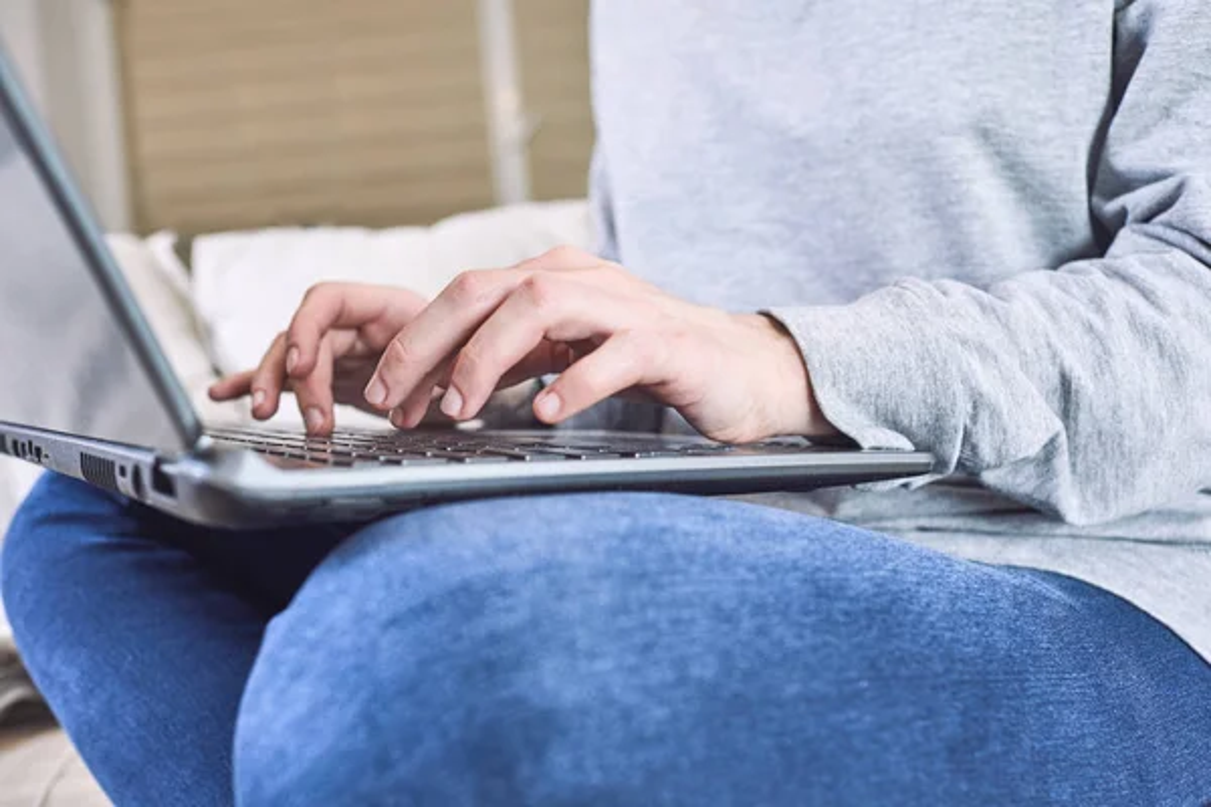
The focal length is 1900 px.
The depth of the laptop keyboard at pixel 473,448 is 0.660 metres.
